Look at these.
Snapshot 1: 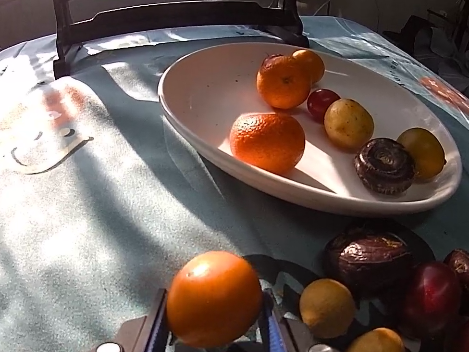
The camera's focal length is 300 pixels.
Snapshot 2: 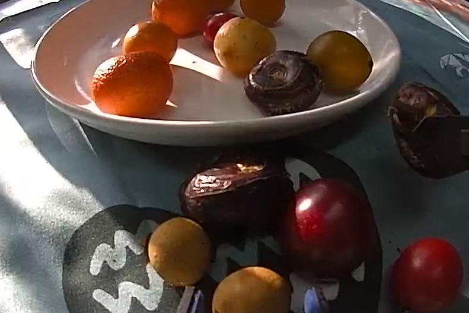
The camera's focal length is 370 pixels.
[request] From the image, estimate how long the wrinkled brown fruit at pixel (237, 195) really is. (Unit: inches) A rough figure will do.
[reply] 2 inches
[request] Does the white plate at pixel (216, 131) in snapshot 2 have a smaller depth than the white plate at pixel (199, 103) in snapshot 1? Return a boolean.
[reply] True
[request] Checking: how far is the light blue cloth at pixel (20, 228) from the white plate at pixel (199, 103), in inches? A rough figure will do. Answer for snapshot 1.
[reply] 7 inches
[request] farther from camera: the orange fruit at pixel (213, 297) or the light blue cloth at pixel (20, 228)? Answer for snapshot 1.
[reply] The light blue cloth
